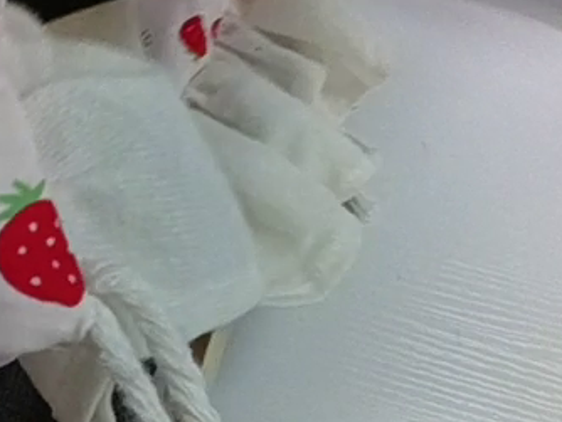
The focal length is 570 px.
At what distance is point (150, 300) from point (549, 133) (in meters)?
0.377

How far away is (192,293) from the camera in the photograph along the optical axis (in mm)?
113

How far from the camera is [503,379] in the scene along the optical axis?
0.939ft

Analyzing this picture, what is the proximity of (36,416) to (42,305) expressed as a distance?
15.0 cm

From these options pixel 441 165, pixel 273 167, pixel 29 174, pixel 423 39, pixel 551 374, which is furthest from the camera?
pixel 423 39

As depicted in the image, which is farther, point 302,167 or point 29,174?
point 302,167

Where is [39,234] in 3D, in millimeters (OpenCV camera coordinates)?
(-35, 3, 79)

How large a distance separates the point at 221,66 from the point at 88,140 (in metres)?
0.132

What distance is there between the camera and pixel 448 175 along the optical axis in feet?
1.176

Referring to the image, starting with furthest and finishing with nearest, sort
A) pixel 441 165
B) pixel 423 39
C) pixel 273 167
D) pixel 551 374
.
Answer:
pixel 423 39
pixel 441 165
pixel 551 374
pixel 273 167

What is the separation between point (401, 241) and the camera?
0.329 m

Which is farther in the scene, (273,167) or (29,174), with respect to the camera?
(273,167)

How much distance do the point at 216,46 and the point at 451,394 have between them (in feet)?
0.675

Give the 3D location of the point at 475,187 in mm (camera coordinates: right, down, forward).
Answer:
(125, -16, 355)

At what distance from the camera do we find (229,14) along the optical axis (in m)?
0.237

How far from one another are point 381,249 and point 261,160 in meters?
0.143

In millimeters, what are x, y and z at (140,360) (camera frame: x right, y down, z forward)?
(-23, 24, 88)

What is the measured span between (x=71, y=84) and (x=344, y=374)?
22.3 centimetres

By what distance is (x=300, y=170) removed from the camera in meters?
0.212

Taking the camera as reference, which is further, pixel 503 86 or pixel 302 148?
pixel 503 86

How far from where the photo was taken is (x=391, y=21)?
44.1 cm

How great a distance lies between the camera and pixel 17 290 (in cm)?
7.7

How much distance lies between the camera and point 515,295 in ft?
1.034
